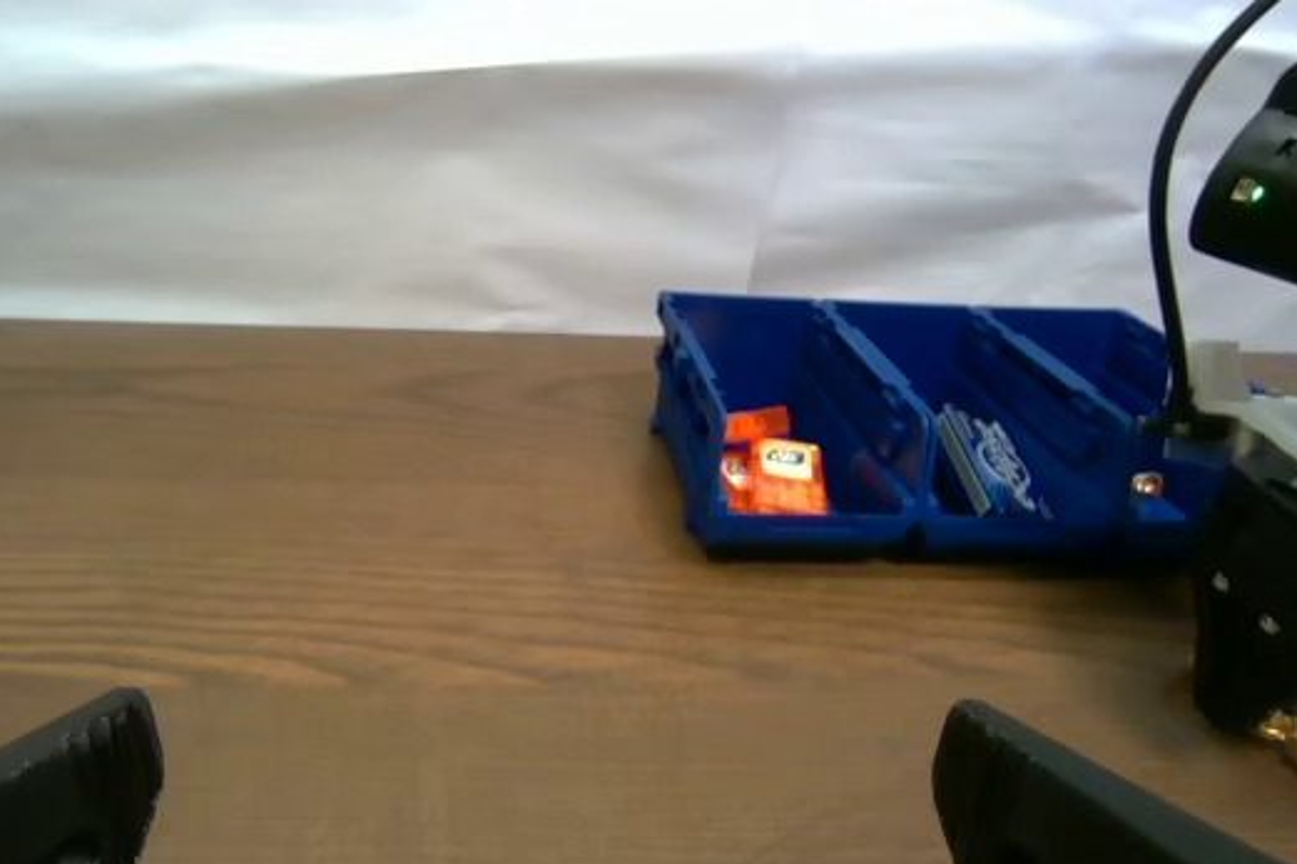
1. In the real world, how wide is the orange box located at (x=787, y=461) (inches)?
Approximately 1.4 inches.
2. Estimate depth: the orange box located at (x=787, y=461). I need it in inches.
Approximately 16.3 inches.
